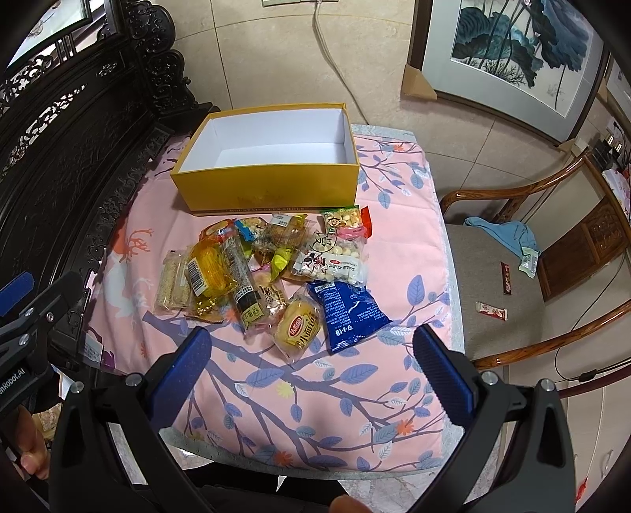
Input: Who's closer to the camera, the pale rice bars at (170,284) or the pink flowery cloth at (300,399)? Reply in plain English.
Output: In the comparison between the pale rice bars at (170,284) and the pink flowery cloth at (300,399), the closer to the camera is the pink flowery cloth.
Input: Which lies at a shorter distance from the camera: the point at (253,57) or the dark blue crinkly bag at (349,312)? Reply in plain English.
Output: Of the point at (253,57) and the dark blue crinkly bag at (349,312), the camera is closer to the dark blue crinkly bag at (349,312).
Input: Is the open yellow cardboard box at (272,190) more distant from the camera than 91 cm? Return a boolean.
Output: False
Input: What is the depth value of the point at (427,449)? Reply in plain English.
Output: The point at (427,449) appears at a camera distance of 24.4 cm.
